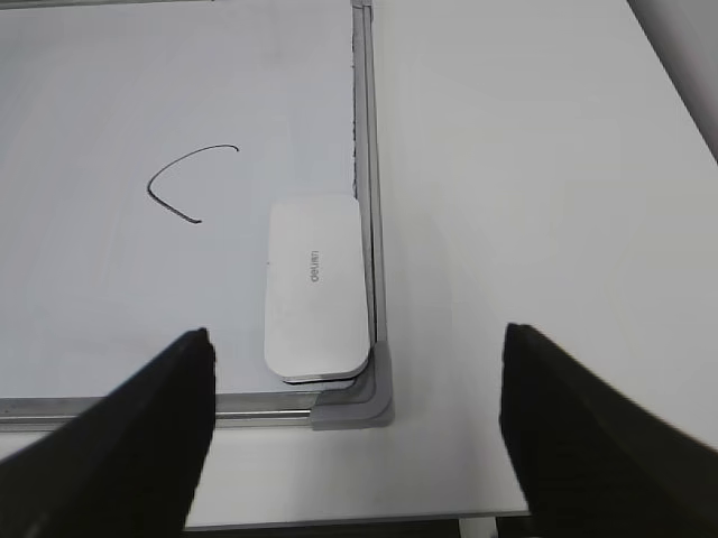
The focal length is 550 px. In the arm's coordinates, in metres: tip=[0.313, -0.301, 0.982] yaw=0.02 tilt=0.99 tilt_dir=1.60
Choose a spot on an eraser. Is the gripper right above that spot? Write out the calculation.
Eraser: at (316, 287)
Spot straight below the gripper: (356, 502)
Error right in the picture ≈ -0.024 m
Error up in the picture ≈ 0.118 m
Picture right, in the arm's axes = (cos(yaw), sin(yaw)) = (cos(0.02), sin(0.02)) = (1.000, 0.020)
Picture up, in the arm's axes = (-sin(yaw), cos(yaw)) = (-0.020, 1.000)
Move = error right · picture right + error up · picture up = -0.024 · (1.000, 0.020) + 0.118 · (-0.020, 1.000) = (-0.026, 0.118) m
New position = tip + move = (0.313, -0.301) + (-0.026, 0.118) = (0.287, -0.183) m
Length of the move = √((-0.026)² + 0.118²) = 0.121 m
Lined up (within 0.02 m)? 0.121 ≥ 0.02, so no
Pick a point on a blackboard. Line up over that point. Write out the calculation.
Blackboard: at (90, 290)
Spot straight below the gripper: (356, 502)
Error right in the picture ≈ -0.177 m
Error up in the picture ≈ 0.135 m
Picture right, in the arm's axes = (cos(yaw), sin(yaw)) = (cos(0.02), sin(0.02)) = (1.000, 0.020)
Picture up, in the arm's axes = (-sin(yaw), cos(yaw)) = (-0.020, 1.000)
Move = error right · picture right + error up · picture up = -0.177 · (1.000, 0.020) + 0.135 · (-0.020, 1.000) = (-0.180, 0.131) m
New position = tip + move = (0.313, -0.301) + (-0.180, 0.131) = (0.133, -0.170) m
Length of the move = √((-0.180)² + 0.131²) = 0.223 m
Already lined up (within 0.02 m)? 0.223 ≥ 0.02, so no
